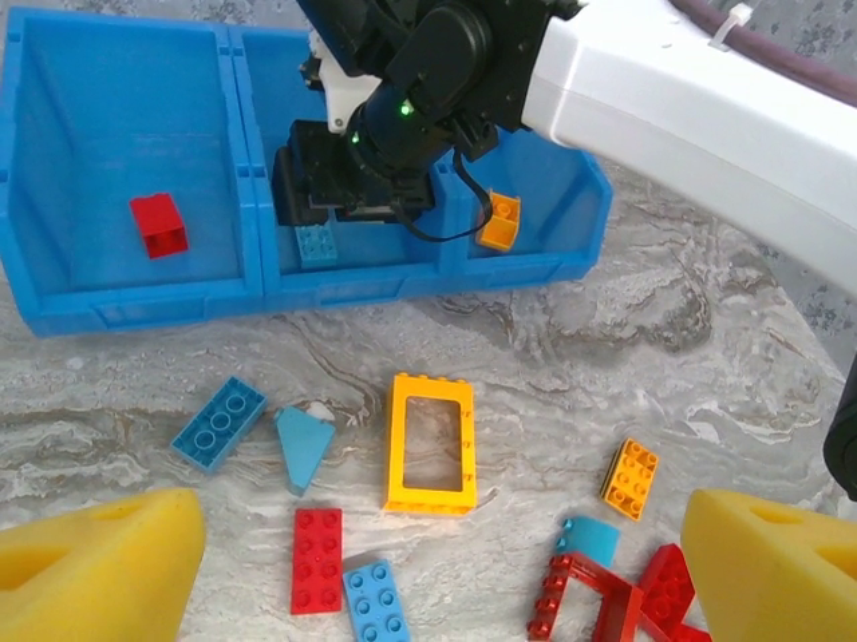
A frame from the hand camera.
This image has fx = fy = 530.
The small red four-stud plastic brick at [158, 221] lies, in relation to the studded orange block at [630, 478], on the left side of it in the image.
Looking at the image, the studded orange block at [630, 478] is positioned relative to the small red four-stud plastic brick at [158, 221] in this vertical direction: down.
